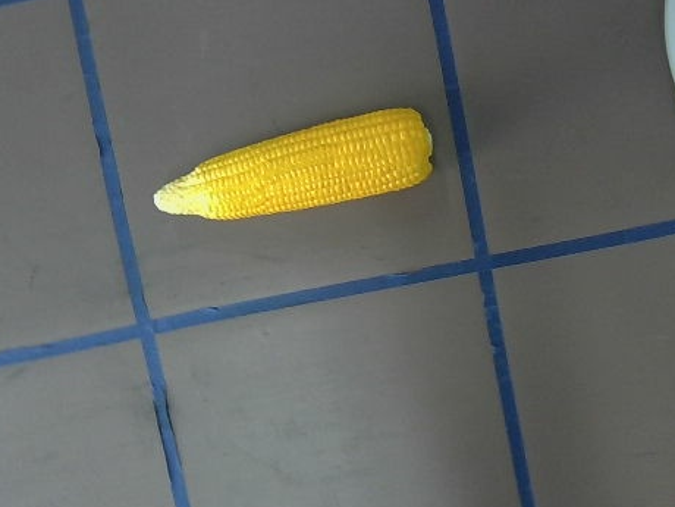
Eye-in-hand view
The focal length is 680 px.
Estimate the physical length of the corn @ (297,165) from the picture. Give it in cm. 18.5 centimetres.
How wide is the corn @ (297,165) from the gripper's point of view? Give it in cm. 4.8 centimetres.
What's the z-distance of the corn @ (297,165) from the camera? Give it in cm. 42.1 centimetres.
